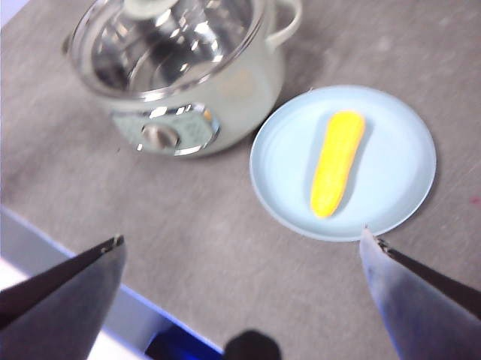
[request] Which way and how far, horizontally and vertically, to line the fingers up with the steamer seen at (188, 67)? Measure in metres.
[reply] left 0.084, up 0.044
[request] Approach-axis distance from fingertips to the plate seen at (398, 134), please. Measure in metres. Leave out the unit.
[reply] 0.275
[request] Please say distance from gripper finger tip until the corn seen at (336, 172). Measure in metres. Leave out the unit.
[reply] 0.251
[request] how far is the plate seen at (398, 134) off the gripper centerline, left or right? Measure in metres.
[reply] right 0.179
[request] fingertips to the steamer seen at (188, 67), forward component along the gripper's axis only? Measure in metres. Leave out the unit.
[reply] 0.406
